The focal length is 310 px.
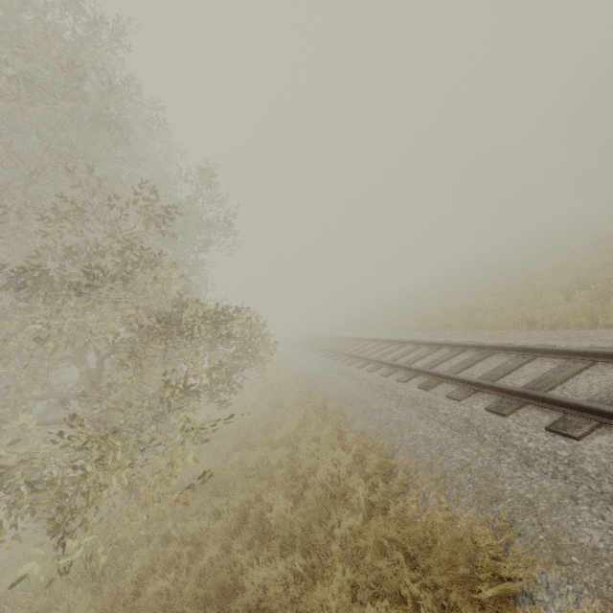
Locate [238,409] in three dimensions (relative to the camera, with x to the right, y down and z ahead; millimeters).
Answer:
(-3296, 4955, 14750)

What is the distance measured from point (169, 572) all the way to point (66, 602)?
179 cm

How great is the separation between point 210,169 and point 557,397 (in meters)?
12.8

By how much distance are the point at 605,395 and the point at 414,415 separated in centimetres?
307

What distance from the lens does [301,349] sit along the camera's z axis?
2383 centimetres

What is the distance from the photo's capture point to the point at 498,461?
4.19m

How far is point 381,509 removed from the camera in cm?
481

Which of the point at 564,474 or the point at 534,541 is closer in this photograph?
the point at 534,541

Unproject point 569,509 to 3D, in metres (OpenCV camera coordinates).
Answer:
(2.70, 2.08, 3.15)

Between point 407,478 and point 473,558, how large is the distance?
5.21ft

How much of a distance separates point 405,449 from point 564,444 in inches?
92.0

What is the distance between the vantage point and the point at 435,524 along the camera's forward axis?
4008mm

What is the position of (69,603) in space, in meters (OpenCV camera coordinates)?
(-4.03, 5.06, 5.21)

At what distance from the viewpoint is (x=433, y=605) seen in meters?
3.11

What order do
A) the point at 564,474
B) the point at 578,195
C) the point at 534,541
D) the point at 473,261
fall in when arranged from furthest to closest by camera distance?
1. the point at 578,195
2. the point at 473,261
3. the point at 564,474
4. the point at 534,541

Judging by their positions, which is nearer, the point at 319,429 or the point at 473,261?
the point at 319,429

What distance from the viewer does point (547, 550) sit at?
113 inches

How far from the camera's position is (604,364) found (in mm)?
5051

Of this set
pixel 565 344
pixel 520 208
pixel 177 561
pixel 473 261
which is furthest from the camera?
pixel 520 208

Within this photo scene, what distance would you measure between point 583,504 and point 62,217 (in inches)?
341

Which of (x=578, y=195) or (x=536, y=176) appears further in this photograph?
(x=536, y=176)

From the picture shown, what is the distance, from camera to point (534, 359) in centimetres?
623

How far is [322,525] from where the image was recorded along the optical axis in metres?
4.73
